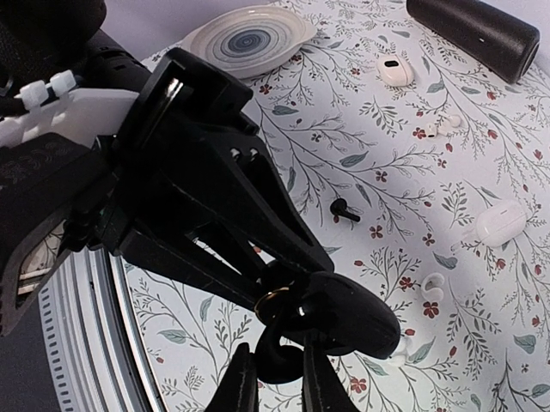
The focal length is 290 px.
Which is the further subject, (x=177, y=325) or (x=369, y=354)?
(x=177, y=325)

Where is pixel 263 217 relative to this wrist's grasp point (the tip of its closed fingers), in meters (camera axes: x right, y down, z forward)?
(-0.006, -0.048, 0.010)

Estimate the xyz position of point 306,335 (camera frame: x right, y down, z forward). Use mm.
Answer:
(10, 45, 93)

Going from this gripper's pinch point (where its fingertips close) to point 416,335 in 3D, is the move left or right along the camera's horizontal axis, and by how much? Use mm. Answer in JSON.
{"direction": "right", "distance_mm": 126}

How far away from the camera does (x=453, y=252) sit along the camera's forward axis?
9.88 inches

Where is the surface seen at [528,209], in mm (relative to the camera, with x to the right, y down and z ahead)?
(287, 6, 248)

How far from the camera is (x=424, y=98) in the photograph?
0.33 m

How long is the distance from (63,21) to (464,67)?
0.47 m

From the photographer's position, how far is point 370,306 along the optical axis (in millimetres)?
88

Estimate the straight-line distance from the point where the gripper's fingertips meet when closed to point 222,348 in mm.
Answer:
188

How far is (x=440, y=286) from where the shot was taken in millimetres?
238

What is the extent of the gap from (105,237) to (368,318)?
10.9 cm

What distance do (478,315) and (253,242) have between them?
0.25 meters

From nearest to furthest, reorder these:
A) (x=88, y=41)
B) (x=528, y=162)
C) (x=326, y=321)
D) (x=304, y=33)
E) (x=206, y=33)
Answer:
(x=326, y=321), (x=88, y=41), (x=528, y=162), (x=304, y=33), (x=206, y=33)

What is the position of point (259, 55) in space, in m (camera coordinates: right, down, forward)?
(-0.024, -0.219, 0.394)

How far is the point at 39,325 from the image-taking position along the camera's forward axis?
28.8 cm

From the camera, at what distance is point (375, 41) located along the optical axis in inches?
15.23

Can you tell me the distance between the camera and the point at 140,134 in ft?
0.33

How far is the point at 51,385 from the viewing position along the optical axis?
25.2 centimetres

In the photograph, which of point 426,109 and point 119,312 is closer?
point 119,312

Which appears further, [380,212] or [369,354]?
[380,212]

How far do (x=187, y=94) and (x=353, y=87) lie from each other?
11.93 inches

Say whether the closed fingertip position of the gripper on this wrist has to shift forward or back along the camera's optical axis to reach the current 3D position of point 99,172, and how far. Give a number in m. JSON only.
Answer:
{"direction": "back", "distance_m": 0.027}

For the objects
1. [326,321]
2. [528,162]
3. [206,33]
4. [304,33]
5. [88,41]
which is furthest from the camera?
[206,33]

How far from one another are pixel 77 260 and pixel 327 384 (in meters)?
0.37

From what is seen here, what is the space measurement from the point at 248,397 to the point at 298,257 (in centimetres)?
5.7

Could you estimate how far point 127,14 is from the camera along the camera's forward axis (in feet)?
1.42
